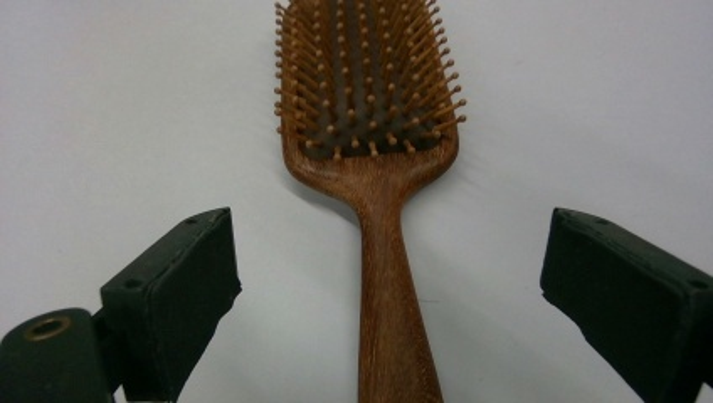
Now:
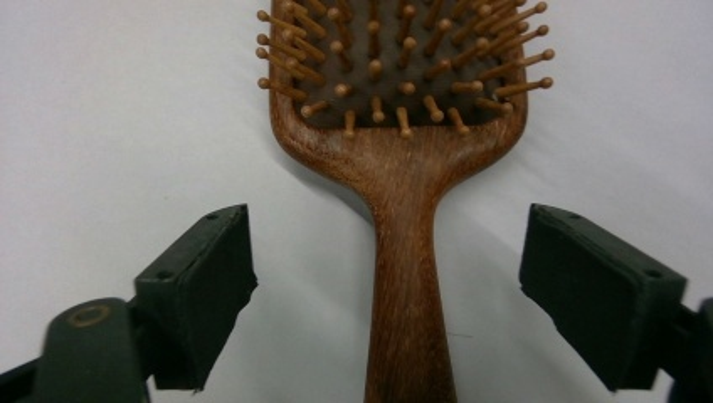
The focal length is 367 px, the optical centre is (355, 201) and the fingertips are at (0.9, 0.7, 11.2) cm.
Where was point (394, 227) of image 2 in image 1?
[372, 219]
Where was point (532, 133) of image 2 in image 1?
[466, 157]
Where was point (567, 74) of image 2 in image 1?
[487, 118]
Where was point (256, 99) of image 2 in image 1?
[272, 149]
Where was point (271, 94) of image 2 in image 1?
[283, 139]
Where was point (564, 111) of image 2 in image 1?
[489, 142]
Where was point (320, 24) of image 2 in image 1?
[315, 93]
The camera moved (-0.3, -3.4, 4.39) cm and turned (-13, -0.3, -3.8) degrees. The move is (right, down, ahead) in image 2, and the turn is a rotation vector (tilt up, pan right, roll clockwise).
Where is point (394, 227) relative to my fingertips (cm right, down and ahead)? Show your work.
In image 1: (372, 219)
Lens distortion: small
Corrected for the turn = (372, 219) rotated by (13, 0.3, 3.8) degrees = (376, 136)
Parallax in y = 136 − 227 = -91 px
Pixels from centre = 136 − 201 = -65 px
Depth = (focal length × move down − pixels from centre × move ahead) / parallax = (367 × (-3.4) − (-65) × 4.39) / (-91) = (-1247.8 − (-285.35)) / (-91) = -962.45 / (-91) = 10.6 cm
Right of the camera = (x − centre x) × depth / focal length = (394 − 355) × 10.6 / 367 = 1.1 cm
Down from the camera = (y − centre y) × depth / focal length = (227 − 201) × 10.6 / 367 = 0.8 cm
From the fingertips = (right, down, depth) − fingertips = (1.1, 0.8, 10.6) − (0.9, 0.7, 11.2) = (0.2, 0.1, -0.6) cm
Between the fingers? yes
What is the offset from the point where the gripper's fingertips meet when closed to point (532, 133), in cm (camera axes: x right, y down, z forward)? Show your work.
In image 1: (466, 157)
Lens distortion: small
Corrected for the turn = (466, 157) rotated by (13, 0.3, 3.8) degrees = (480, 77)
Parallax in y = 77 − 133 = -56 px
Pixels from centre = 77 − 201 = -124 px
Depth = (focal length × move down − pixels from centre × move ahead) / parallax = (367 × (-3.4) − (-124) × 4.39) / (-56) = (-1247.8 − (-544.36)) / (-56) = -703.44 / (-56) = 12.6 cm
Right of the camera = (x − centre x) × depth / focal length = (532 − 355) × 12.6 / 367 = 6.1 cm
Down from the camera = (y − centre y) × depth / focal length = (133 − 201) × 12.6 / 367 = -2.3 cm
From the fingertips = (right, down, depth) − fingertips = (6.1, -2.3, 12.6) − (0.9, 0.7, 11.2) = (5.2, -3.0, 1.4) cm
Between the fingers? no
